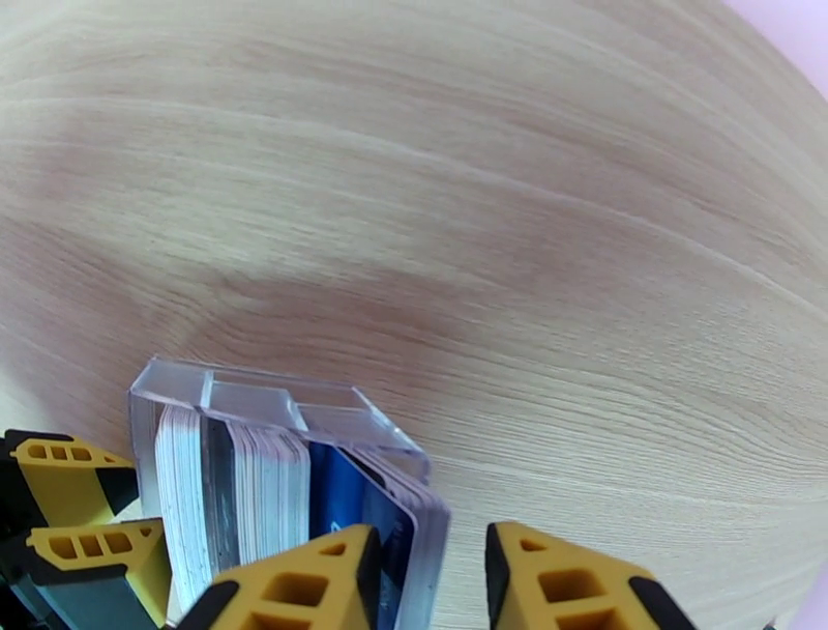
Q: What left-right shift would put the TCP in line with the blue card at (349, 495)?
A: 2.3 cm left.
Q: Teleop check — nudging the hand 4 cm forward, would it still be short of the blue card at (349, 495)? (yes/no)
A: No.
